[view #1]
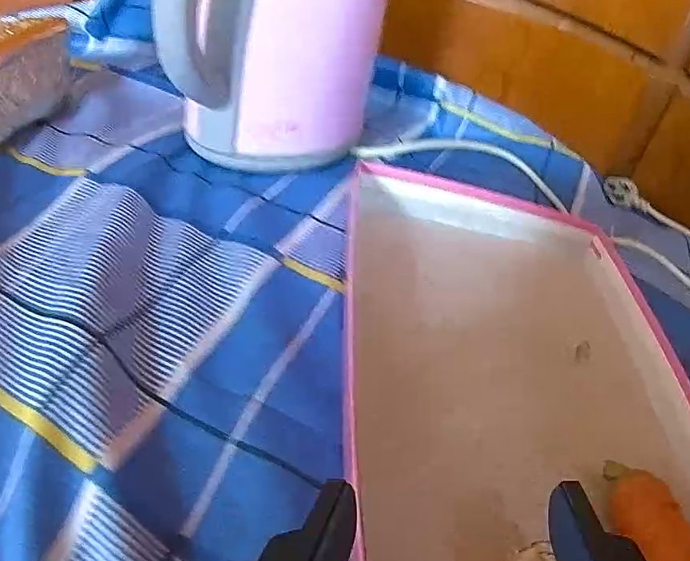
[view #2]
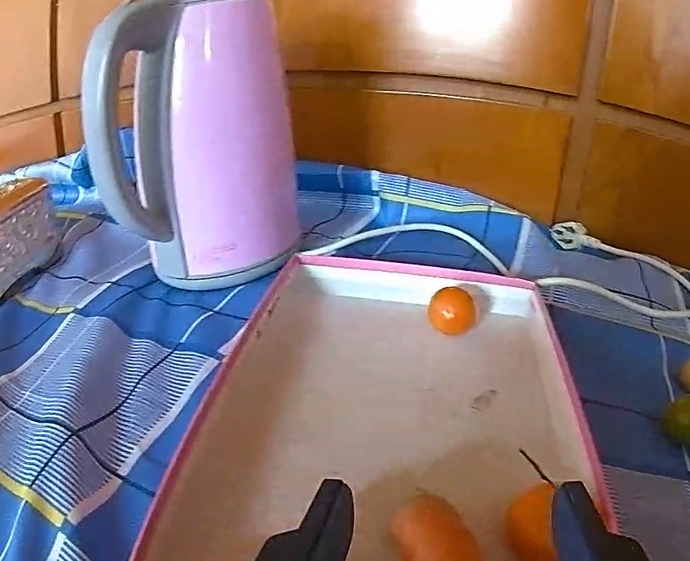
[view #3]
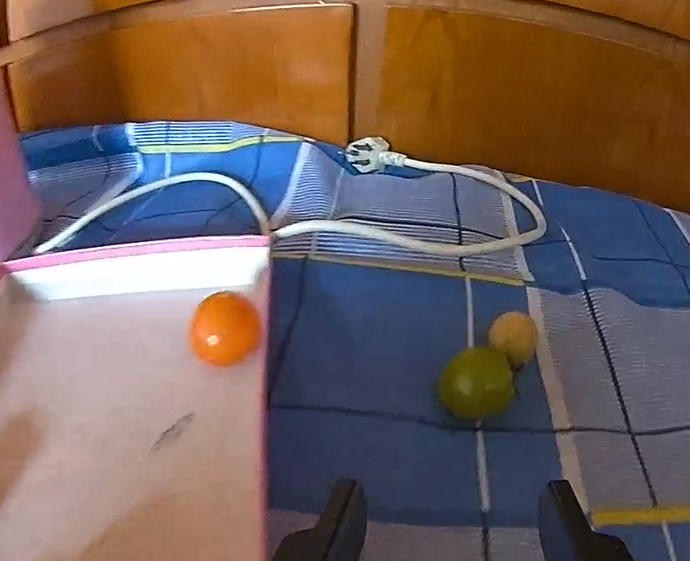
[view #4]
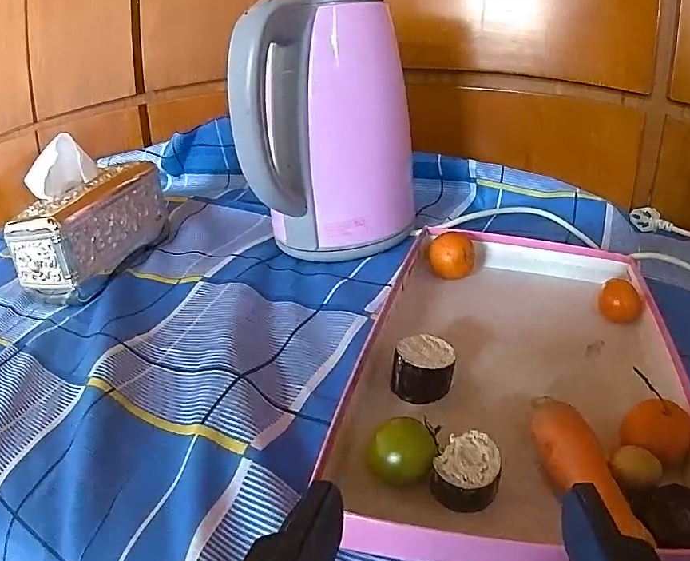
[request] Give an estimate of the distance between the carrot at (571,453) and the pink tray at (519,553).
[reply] 62 mm.
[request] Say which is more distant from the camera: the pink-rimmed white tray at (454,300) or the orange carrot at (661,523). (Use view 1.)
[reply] The pink-rimmed white tray.
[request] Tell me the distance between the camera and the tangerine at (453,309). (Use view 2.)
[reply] 324 mm.
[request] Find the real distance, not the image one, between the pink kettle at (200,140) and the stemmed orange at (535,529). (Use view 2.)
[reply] 335 mm.
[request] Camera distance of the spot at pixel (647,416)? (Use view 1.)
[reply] 226 mm.
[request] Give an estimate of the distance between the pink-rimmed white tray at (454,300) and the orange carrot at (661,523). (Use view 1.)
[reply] 162 mm.
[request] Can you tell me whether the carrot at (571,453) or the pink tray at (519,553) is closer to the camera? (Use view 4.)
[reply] The pink tray.
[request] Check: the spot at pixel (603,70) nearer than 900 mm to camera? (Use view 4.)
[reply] Yes.
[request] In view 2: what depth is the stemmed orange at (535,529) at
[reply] 164 mm.
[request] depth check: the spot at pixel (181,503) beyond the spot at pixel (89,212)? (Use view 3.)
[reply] No.
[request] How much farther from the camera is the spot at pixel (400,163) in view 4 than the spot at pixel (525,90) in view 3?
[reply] 63 mm.
